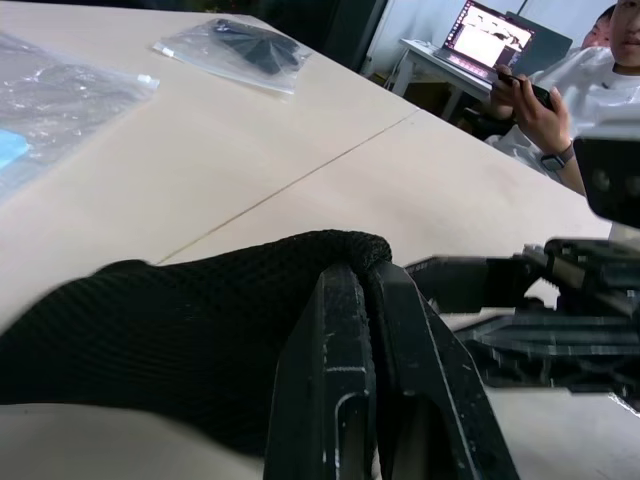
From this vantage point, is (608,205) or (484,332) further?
(608,205)

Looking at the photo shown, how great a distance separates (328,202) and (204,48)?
0.319 metres

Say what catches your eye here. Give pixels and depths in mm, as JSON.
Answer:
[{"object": "laptop", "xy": [488, 35], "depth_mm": 1452}]

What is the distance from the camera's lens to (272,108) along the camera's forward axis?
0.457 meters

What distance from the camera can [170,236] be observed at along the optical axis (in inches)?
9.70

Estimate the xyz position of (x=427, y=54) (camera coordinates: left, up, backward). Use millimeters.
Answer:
(-382, 663, -1396)

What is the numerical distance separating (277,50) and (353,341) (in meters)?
0.554

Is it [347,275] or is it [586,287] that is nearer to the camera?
[347,275]

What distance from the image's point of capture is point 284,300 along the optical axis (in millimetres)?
98

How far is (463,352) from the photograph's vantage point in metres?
0.064

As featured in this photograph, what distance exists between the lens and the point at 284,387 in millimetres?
60

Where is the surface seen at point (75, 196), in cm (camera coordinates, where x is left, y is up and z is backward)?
(15.1, 2.8, -24.3)

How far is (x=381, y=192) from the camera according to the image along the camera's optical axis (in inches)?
15.34

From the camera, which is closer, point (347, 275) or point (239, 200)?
point (347, 275)

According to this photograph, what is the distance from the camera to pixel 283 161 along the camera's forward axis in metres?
0.371

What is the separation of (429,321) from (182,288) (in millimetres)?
71

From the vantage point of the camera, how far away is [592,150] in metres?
0.155

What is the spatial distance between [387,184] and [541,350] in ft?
1.028
